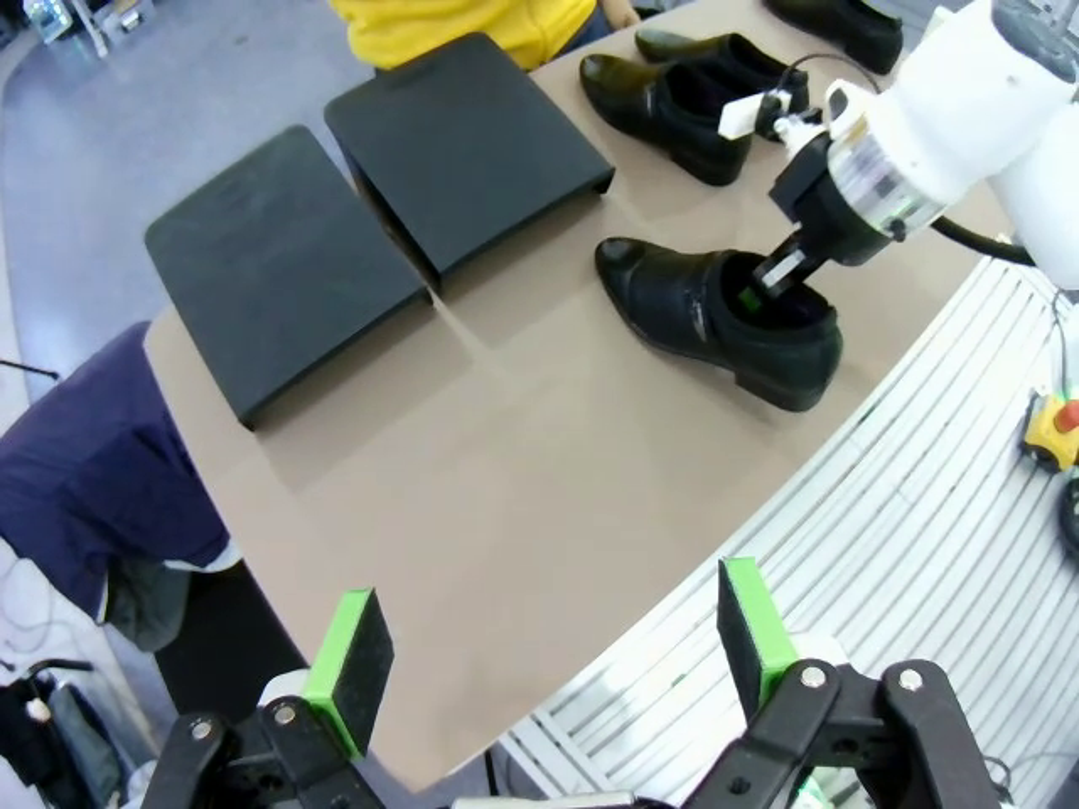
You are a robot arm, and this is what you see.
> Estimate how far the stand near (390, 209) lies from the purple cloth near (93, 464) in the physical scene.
around 0.70 m
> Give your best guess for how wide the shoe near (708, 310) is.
around 0.10 m
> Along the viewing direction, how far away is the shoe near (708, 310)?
around 0.50 m
